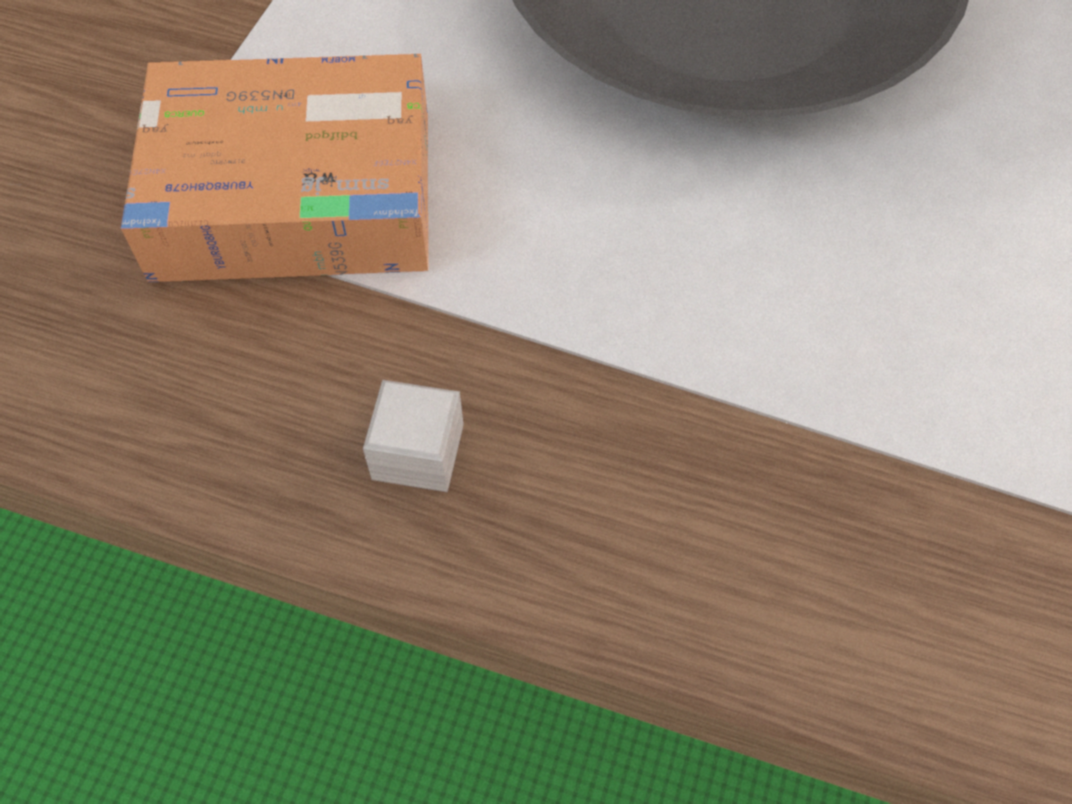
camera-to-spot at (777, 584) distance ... 12 inches
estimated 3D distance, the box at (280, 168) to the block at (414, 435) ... 4 inches
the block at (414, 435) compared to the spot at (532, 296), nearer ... the block at (414, 435)
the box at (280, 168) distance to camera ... 13 inches
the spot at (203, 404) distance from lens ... 13 inches
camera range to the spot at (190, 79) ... 14 inches
